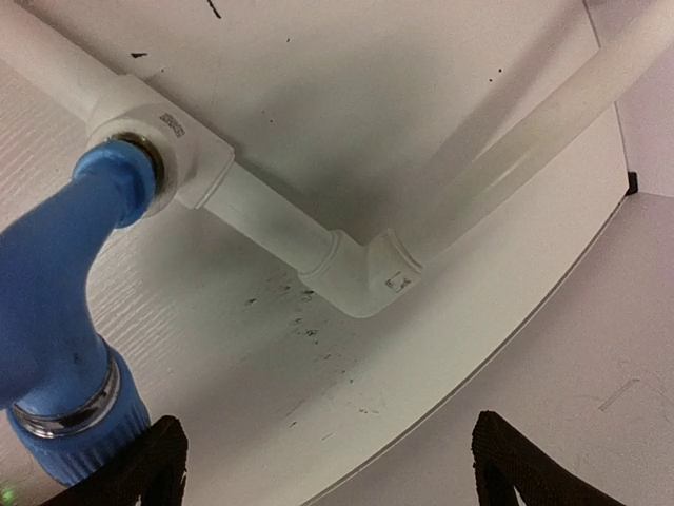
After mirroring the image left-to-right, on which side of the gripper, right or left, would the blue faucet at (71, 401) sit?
Right
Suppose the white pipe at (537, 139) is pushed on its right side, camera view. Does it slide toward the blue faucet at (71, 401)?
Yes
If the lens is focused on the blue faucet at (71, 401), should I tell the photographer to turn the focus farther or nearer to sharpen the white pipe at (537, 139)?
Farther
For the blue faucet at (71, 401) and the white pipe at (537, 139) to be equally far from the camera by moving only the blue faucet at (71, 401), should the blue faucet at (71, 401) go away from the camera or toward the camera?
Away from the camera
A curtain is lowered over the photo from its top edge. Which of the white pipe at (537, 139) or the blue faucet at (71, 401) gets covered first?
The white pipe
